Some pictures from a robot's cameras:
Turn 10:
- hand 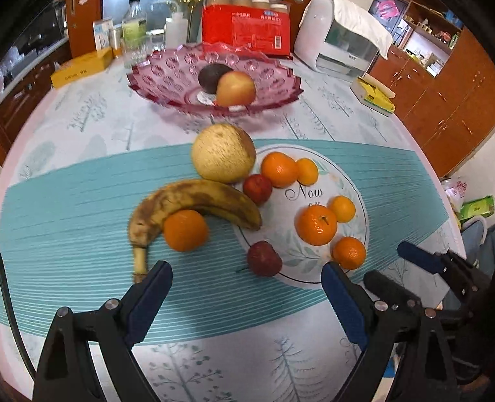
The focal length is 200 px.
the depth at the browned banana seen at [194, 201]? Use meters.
Estimated at 0.184 meters.
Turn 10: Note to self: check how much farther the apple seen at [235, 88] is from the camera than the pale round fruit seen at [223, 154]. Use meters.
That's about 0.068 meters.
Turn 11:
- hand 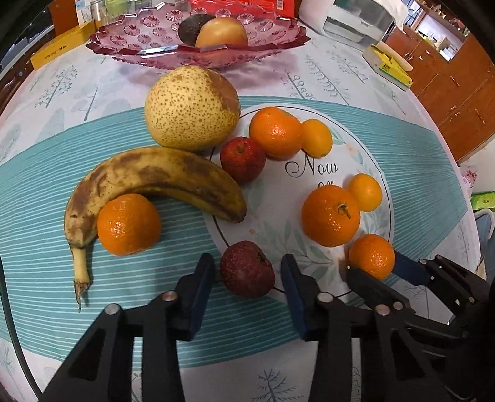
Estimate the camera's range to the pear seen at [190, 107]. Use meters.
Around 0.102 meters.
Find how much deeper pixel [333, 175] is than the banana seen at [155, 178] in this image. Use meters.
About 0.062 meters further away.
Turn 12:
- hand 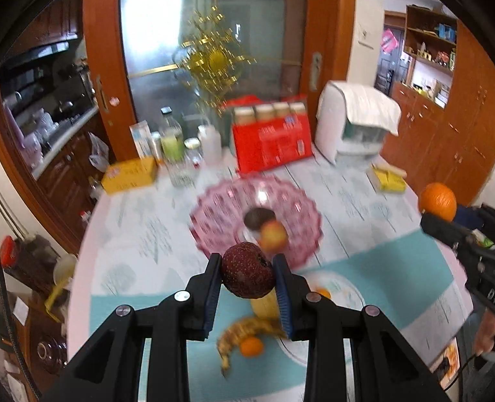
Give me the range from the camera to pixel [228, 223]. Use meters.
Roughly 0.467 meters.
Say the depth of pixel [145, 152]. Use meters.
Approximately 0.624 meters.
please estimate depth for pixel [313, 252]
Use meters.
About 0.350 meters.
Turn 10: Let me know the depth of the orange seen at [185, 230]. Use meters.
Depth: 0.160 meters.
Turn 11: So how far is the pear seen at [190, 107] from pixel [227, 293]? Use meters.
approx 0.118 meters
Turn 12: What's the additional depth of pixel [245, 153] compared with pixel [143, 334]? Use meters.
Close to 0.494 meters.
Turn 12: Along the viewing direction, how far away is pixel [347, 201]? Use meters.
I'd say 0.545 meters.
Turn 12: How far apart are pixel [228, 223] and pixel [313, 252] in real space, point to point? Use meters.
Close to 0.210 meters.
